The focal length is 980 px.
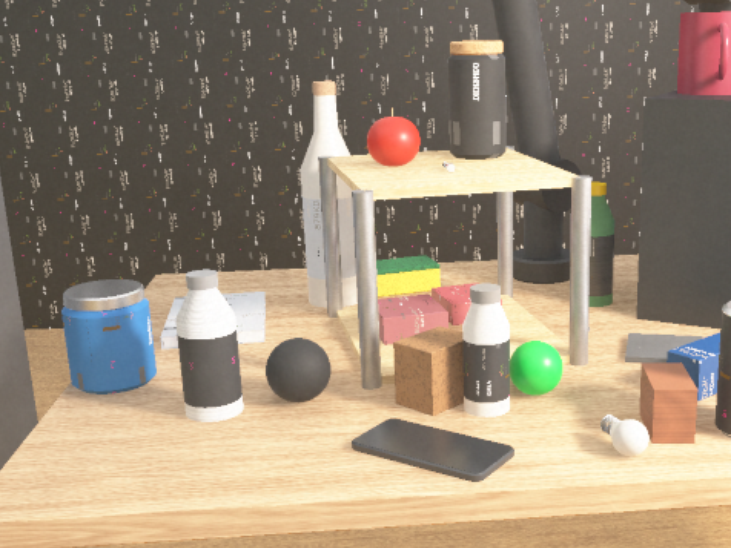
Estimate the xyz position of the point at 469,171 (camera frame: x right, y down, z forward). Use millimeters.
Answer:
(118, -117, 1105)

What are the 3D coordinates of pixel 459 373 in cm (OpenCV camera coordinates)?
(9.6, 10.1, 98.0)

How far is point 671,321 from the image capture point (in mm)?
1212

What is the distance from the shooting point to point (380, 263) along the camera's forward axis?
1.426 m

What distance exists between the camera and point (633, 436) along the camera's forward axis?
83.3 cm

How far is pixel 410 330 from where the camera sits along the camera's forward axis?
115.5cm

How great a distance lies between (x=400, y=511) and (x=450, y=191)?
0.358 meters

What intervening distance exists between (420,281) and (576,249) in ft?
1.270

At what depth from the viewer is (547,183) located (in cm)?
103.2

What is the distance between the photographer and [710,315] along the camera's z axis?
118.3cm

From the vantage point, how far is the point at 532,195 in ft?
4.601

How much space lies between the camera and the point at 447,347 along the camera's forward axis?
3.151ft

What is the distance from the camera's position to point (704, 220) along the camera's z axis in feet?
3.808

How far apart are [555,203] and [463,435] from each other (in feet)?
1.931

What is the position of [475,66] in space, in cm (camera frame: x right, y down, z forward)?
(13.1, -24.5, 115.9)
